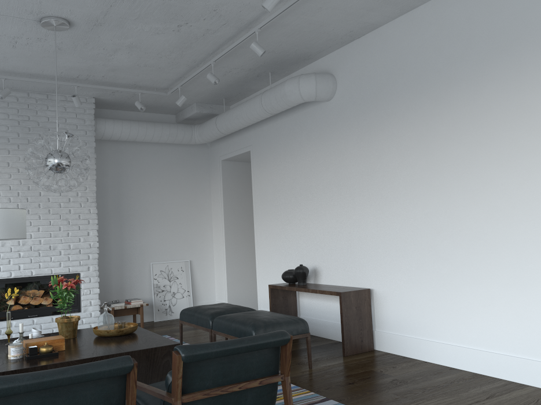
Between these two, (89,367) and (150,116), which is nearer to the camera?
(89,367)

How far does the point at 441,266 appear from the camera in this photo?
4.52 metres

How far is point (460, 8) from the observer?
4323mm

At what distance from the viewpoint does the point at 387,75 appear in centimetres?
504

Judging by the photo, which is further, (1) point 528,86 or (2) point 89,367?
(1) point 528,86

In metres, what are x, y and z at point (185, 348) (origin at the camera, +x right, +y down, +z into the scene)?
(-0.40, 0.69, 2.43)

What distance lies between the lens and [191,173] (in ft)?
27.3

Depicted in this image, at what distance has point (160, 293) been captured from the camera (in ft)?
25.6

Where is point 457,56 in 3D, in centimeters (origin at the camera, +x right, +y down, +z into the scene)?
(158, -124, 435)

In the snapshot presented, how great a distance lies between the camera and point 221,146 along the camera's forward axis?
321 inches

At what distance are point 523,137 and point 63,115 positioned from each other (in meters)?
5.51

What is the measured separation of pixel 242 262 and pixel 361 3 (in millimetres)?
4725

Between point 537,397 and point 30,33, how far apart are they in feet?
17.0

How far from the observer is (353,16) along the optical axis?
4835 mm

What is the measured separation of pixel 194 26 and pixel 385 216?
8.54 feet

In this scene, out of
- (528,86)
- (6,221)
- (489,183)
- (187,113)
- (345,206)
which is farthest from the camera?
(187,113)

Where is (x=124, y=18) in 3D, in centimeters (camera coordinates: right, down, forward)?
(-132, -166, 460)

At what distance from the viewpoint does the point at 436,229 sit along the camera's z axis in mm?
4557

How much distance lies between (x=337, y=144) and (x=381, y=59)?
3.42 ft

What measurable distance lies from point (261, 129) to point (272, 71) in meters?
0.99

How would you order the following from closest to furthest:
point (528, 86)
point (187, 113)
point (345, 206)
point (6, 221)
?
1. point (6, 221)
2. point (528, 86)
3. point (345, 206)
4. point (187, 113)

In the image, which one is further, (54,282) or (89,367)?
(54,282)

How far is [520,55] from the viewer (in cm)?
388
